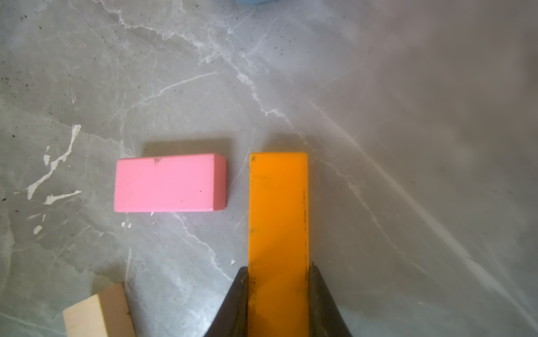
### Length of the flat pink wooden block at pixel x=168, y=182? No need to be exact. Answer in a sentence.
The actual length of the flat pink wooden block at pixel x=168, y=182 is close to 6 cm.

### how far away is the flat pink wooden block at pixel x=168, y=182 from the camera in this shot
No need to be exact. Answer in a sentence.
From the viewpoint of this photo, the flat pink wooden block at pixel x=168, y=182 is 10 cm away.

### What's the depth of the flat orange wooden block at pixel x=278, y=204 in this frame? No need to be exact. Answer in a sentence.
Along the camera's viewing axis, the flat orange wooden block at pixel x=278, y=204 is 8 cm out.

